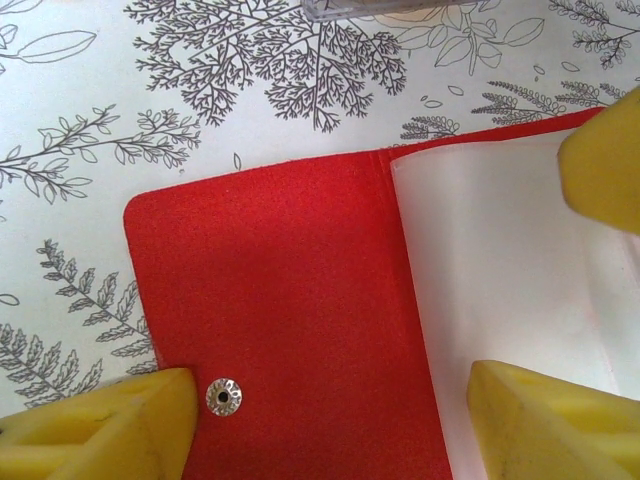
camera depth of the surface at (85, 168)	10.3 cm
camera depth of the surface at (578, 96)	13.6 cm
camera depth of the surface at (353, 317)	10.3 cm
